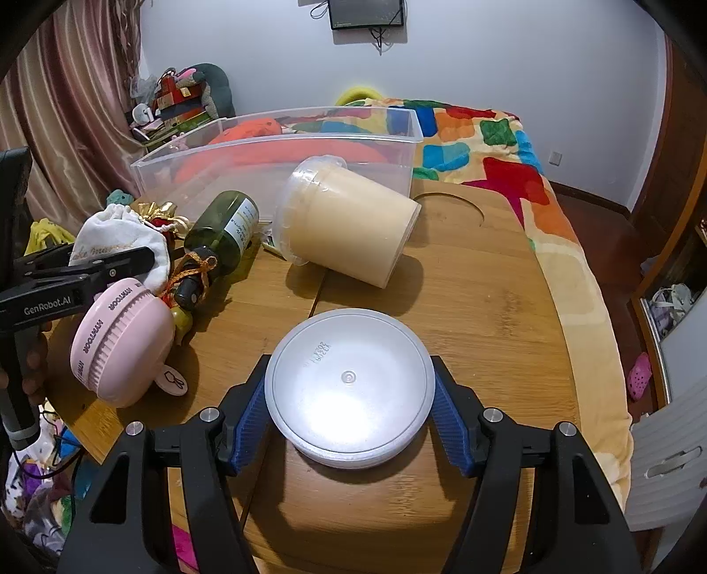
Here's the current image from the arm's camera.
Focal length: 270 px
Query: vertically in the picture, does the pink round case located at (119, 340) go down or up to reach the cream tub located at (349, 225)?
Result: Up.
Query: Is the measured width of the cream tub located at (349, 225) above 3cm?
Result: Yes.
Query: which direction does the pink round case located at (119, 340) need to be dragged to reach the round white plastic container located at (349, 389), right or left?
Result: Right.
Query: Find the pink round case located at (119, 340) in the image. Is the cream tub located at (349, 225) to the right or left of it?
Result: Right.
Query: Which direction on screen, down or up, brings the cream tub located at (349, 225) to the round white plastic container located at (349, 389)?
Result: Down.
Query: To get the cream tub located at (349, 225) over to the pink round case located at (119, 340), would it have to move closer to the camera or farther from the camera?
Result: Closer.
